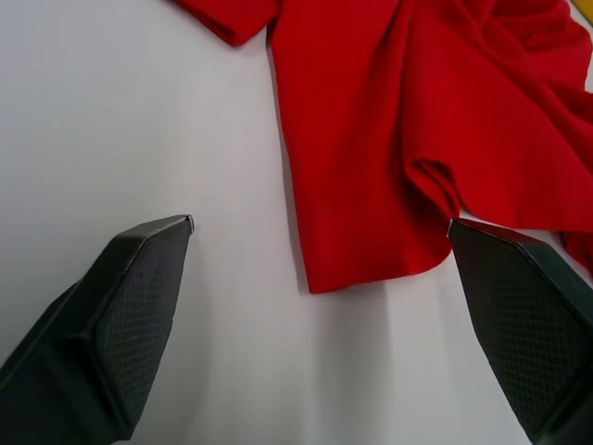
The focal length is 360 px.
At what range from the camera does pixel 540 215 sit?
0.16 m

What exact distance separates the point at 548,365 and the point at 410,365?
2.18 inches

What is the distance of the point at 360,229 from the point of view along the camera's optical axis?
0.12 meters

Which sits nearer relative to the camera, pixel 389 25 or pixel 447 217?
pixel 447 217

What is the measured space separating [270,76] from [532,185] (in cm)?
12.5

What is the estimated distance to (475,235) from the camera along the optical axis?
0.09m

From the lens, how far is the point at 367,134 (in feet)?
0.44

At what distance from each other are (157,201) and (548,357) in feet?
0.32

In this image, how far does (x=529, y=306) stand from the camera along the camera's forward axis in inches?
2.57

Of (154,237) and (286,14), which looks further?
(286,14)

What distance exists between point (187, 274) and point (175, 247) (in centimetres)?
1.2

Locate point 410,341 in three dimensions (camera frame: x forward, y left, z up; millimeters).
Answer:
(115, -36, -39)

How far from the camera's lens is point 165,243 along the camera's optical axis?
3.19 inches

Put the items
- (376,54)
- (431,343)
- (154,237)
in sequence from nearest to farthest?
(154,237) → (431,343) → (376,54)

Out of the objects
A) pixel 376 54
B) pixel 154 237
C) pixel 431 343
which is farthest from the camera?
pixel 376 54

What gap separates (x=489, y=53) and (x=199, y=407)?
21.2cm

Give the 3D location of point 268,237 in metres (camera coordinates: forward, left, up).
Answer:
(0.111, 0.009, -0.006)

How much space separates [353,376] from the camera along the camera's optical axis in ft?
0.34

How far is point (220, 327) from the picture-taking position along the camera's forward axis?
94 mm

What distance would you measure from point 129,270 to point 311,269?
5.8cm

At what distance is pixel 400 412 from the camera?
0.10 metres

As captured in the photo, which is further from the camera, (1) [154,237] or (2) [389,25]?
(2) [389,25]

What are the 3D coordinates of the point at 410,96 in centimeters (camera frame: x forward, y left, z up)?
(14.6, -4.6, 5.0)
